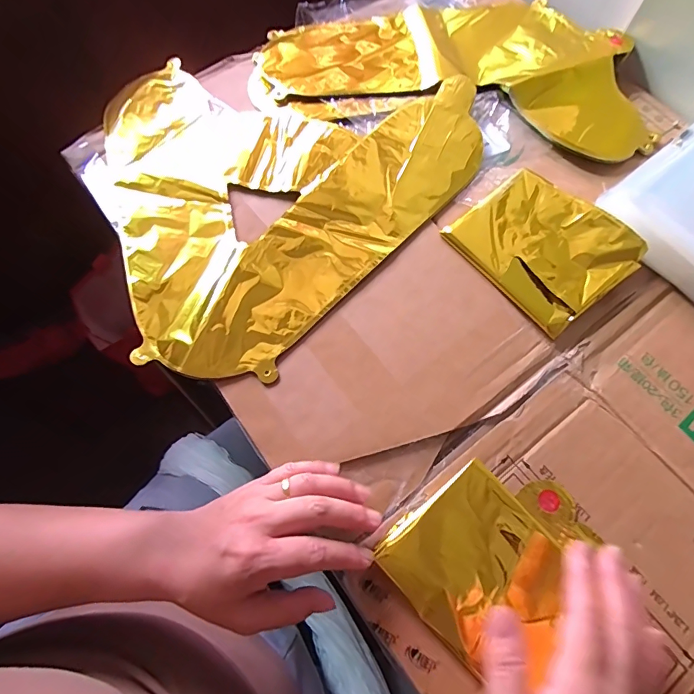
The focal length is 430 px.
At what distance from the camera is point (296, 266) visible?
391 millimetres

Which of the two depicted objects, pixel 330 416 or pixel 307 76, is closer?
pixel 330 416

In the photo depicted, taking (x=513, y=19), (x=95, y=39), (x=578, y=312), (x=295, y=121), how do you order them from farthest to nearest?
(x=95, y=39)
(x=513, y=19)
(x=295, y=121)
(x=578, y=312)

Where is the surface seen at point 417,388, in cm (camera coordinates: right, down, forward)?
(5.8, 3.4, 35.6)

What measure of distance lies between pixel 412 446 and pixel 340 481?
6.9 centimetres

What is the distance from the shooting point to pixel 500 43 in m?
0.500

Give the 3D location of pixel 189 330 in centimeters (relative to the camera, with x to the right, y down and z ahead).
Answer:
(-13.3, -1.4, 36.3)

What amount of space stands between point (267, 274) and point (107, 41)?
61.4cm

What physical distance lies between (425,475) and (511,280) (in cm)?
18.9

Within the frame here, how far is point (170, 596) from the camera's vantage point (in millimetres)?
269

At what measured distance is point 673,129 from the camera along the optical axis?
0.487 metres

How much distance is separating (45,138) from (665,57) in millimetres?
904

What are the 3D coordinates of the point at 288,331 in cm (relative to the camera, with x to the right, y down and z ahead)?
(-5.0, -1.3, 36.9)

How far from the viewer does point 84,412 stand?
3.954 ft

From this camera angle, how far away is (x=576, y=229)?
404mm

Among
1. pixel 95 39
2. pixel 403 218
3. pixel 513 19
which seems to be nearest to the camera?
pixel 403 218

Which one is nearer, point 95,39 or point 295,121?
point 295,121

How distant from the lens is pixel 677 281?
0.395 metres

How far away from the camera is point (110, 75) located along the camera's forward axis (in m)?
0.737

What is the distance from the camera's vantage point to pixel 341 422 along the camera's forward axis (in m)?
0.344

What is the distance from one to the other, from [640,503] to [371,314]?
25.3 centimetres

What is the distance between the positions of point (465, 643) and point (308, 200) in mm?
384

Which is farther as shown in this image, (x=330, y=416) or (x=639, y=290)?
(x=639, y=290)
